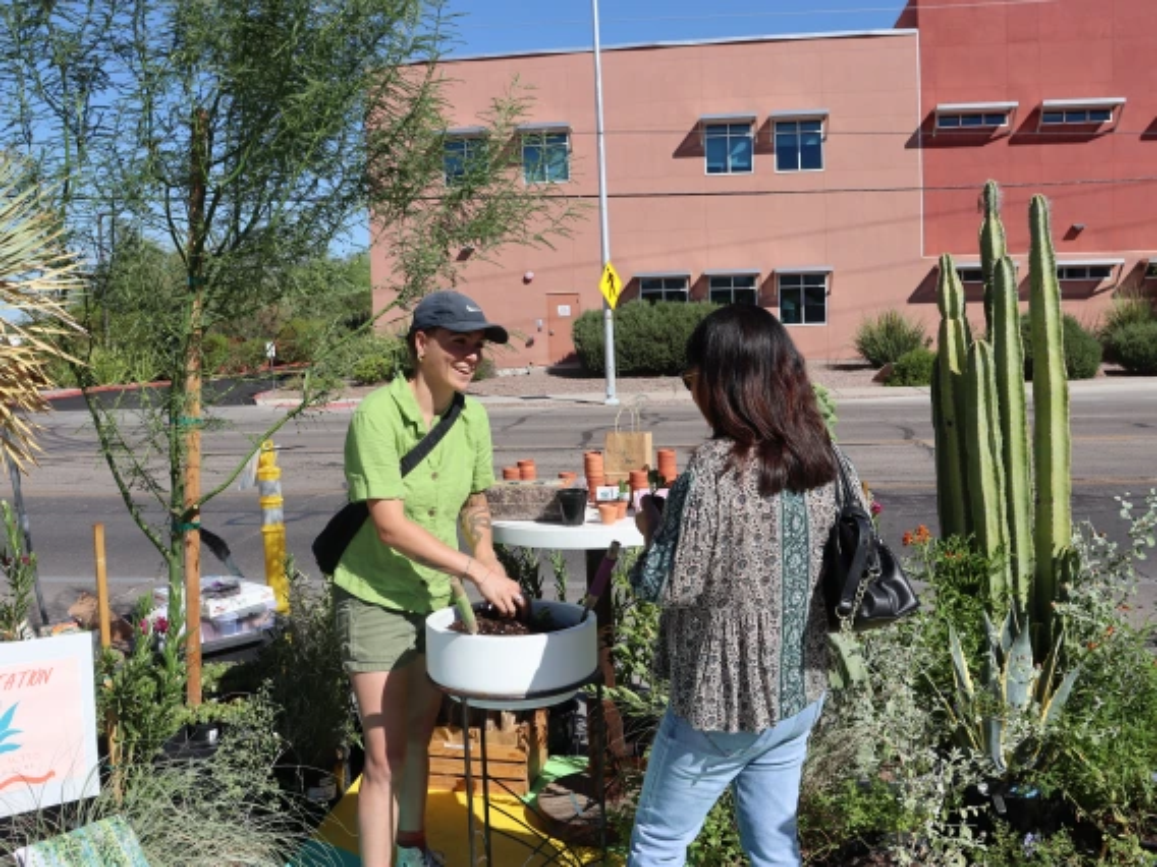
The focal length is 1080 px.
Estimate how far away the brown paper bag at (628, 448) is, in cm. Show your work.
Opposite edges: (626, 404), (626, 481)
True size ≈ 35.7 cm
Size in pixels = 481 − 404 = 77 px
Distance from the camera = focal length × true size / size in pixels = 1080 × 35.7 / 77 = 500.7 cm
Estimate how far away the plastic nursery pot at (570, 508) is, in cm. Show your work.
Opposite edges: (571, 487), (571, 525)
True size ≈ 14.9 cm
Size in pixels = 525 − 487 = 38 px
Distance from the camera = focal length × true size / size in pixels = 1080 × 14.9 / 38 = 423.5 cm
